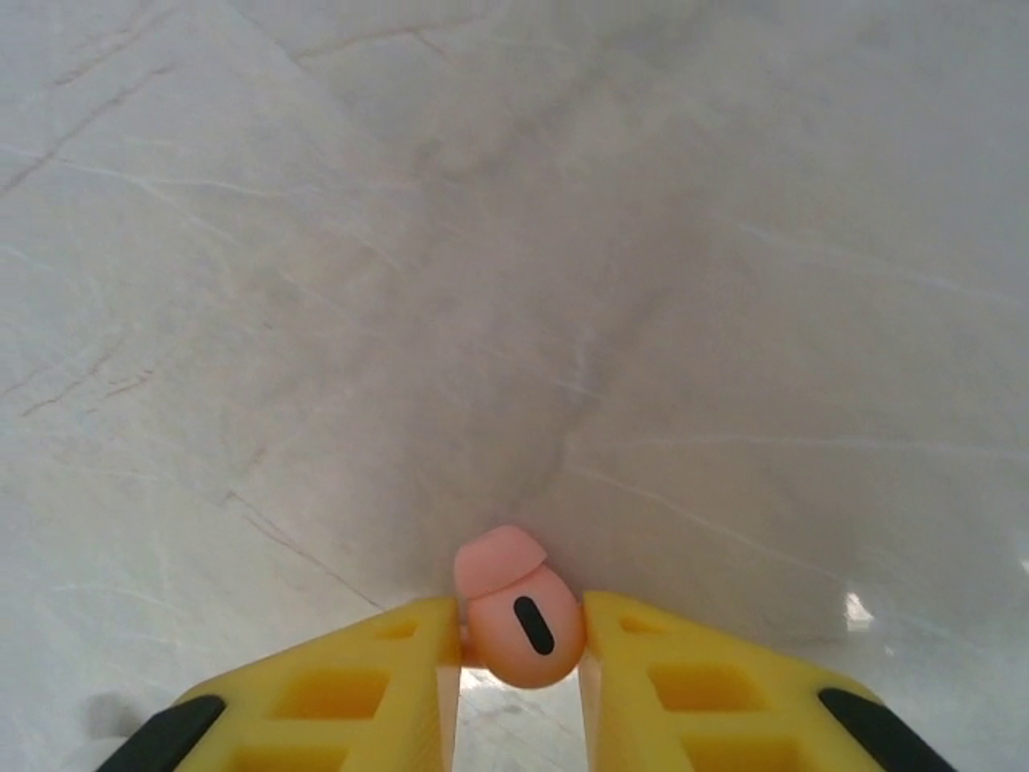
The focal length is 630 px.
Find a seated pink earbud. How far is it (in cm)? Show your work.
Pixel: (526, 628)
Endpoints: (480, 537), (552, 683)
Size in pixels = sqrt((552 - 480)^2 + (683 - 537)^2) = 163 px
Physical size: about 2.2 cm
Depth = focal length * physical size / size in pixels = 630 * 2.2 / 163 = 8.5 cm
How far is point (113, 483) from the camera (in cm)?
11.0
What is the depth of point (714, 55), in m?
0.073
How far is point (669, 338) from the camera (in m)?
0.082
